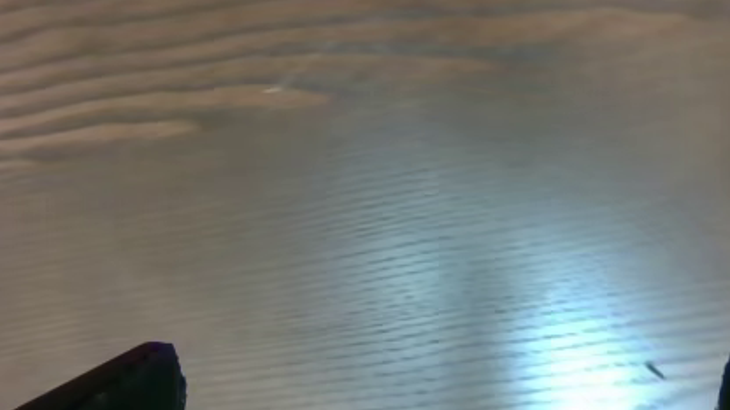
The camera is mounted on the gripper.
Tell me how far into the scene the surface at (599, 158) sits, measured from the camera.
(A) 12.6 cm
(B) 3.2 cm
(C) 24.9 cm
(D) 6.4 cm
C
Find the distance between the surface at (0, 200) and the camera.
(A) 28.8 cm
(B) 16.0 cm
A
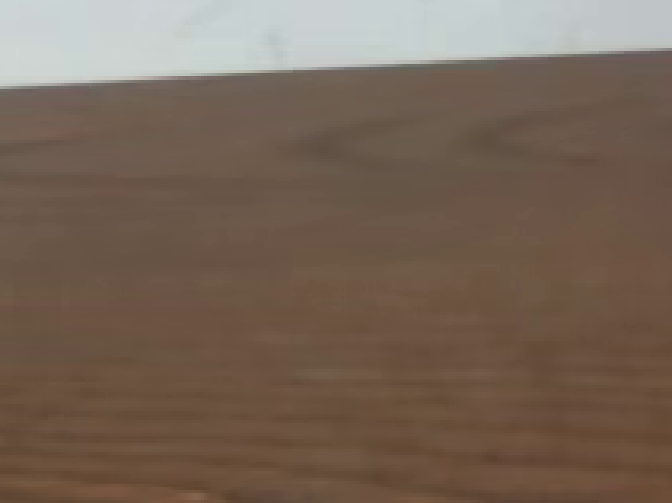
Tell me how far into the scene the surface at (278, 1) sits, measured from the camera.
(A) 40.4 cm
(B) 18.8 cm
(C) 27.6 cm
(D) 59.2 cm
D
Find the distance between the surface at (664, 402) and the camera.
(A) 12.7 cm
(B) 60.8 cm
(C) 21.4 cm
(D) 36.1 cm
D
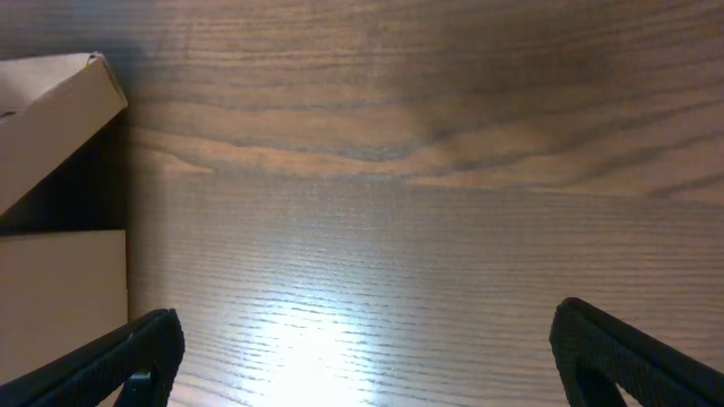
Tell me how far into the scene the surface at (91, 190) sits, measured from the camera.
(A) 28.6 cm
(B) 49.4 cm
A
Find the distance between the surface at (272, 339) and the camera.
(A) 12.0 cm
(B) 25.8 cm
B
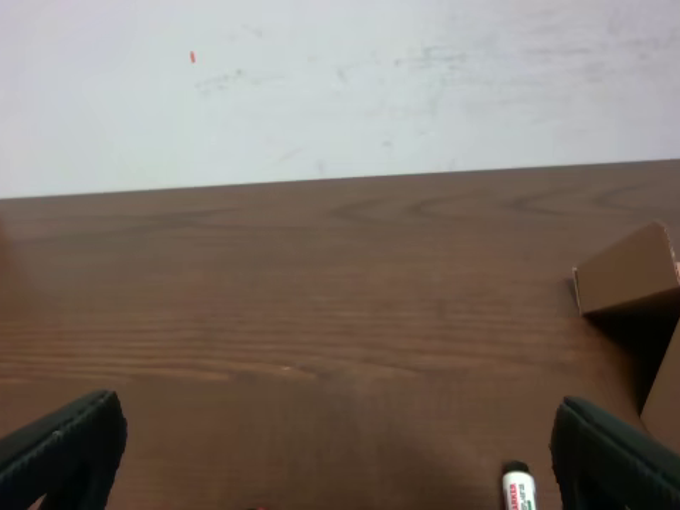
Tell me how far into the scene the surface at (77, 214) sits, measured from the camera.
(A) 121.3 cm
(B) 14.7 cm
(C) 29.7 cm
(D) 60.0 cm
D
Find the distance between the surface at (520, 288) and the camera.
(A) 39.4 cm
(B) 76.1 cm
A
